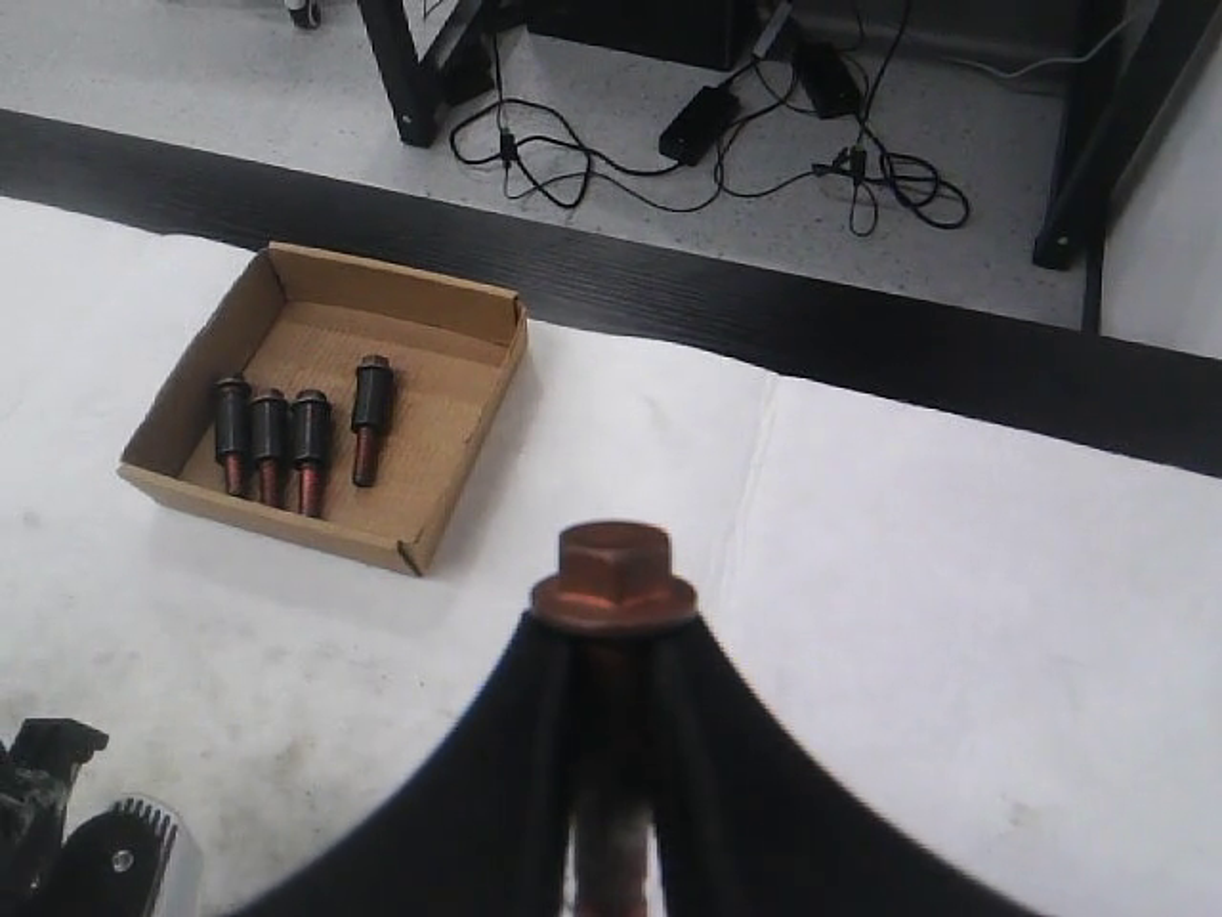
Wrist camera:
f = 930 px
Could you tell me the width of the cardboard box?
6.6 in
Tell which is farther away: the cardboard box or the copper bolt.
the cardboard box
